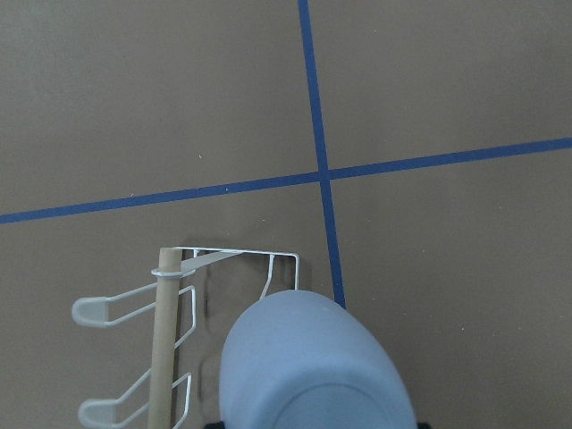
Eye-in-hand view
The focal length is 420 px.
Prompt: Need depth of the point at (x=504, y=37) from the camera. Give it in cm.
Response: About 39.2 centimeters.

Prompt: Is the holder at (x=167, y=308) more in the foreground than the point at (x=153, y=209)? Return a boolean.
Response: True

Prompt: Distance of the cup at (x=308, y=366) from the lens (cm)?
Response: About 14.8 centimeters.

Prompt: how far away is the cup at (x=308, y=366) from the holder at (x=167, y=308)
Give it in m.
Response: About 0.133 meters.

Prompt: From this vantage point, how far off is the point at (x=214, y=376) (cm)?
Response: About 42.5 centimeters.

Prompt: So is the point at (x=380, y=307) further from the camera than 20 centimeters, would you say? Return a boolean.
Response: True

